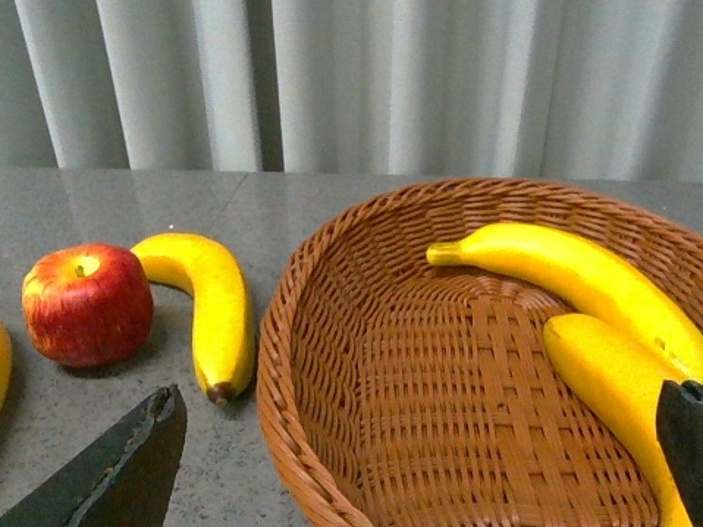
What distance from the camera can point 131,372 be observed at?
35.0 centimetres

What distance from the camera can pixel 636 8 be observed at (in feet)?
1.854

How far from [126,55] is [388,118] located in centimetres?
27.7

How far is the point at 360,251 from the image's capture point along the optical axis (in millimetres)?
384

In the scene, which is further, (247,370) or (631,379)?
(247,370)

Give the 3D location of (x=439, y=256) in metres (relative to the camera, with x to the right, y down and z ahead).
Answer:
(0.060, -0.005, 0.401)

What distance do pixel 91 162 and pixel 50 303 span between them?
395mm

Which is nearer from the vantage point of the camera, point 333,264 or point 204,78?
point 333,264

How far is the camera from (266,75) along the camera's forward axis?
611 millimetres

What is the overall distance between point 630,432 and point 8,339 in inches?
13.34

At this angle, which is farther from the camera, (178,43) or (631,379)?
(178,43)

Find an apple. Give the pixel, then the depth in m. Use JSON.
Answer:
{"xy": [85, 306], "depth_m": 0.326}

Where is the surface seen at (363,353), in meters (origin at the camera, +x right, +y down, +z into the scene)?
(0.007, 0.053, 0.344)

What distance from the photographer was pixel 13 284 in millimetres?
439

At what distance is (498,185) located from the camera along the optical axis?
0.420 meters

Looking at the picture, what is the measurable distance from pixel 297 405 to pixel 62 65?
1.754ft

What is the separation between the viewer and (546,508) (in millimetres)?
256

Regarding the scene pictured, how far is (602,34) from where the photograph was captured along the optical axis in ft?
1.922
